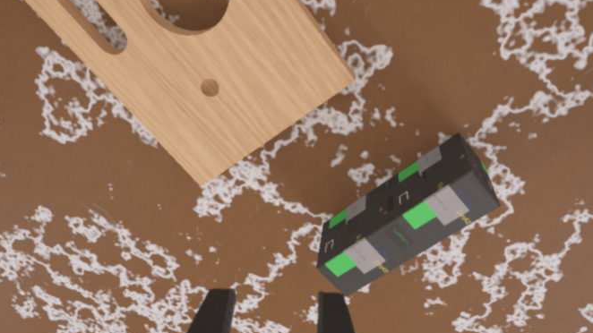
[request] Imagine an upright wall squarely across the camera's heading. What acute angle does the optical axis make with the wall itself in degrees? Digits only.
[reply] 28
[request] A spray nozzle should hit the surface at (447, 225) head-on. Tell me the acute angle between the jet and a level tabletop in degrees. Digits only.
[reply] 90
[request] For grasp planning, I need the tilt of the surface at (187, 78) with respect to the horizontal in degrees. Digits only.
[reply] 0
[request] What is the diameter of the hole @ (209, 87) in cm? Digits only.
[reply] 1.0
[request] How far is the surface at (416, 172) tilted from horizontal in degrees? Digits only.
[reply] 90
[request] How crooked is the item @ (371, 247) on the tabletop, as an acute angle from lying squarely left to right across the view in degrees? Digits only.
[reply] 42
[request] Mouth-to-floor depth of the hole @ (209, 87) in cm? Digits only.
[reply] 0.4
